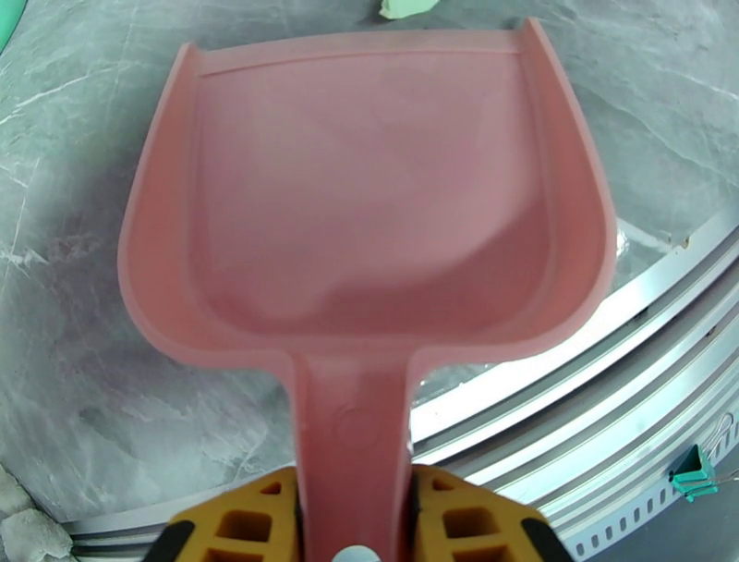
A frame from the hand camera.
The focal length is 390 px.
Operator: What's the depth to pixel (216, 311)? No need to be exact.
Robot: 11 centimetres, roughly.
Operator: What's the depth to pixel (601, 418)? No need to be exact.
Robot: 16 centimetres, roughly.
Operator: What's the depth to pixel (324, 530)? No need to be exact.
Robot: 7 centimetres, roughly.
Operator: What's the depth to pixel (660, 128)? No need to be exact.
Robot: 12 centimetres, roughly.
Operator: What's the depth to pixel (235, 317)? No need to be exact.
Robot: 11 centimetres, roughly.
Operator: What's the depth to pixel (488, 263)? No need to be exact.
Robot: 11 centimetres, roughly.
